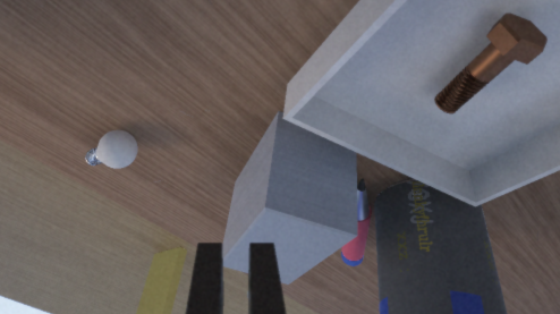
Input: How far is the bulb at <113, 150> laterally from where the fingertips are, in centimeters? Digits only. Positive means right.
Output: -7.8
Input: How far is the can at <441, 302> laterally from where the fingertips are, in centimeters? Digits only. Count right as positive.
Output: +10.5
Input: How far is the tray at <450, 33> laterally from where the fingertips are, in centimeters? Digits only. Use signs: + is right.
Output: +9.2
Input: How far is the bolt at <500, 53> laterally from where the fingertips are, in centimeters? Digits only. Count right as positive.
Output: +10.6
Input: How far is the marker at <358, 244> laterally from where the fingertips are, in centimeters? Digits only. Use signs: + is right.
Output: +9.3
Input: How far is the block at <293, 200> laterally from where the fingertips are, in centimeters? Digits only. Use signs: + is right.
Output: +2.8
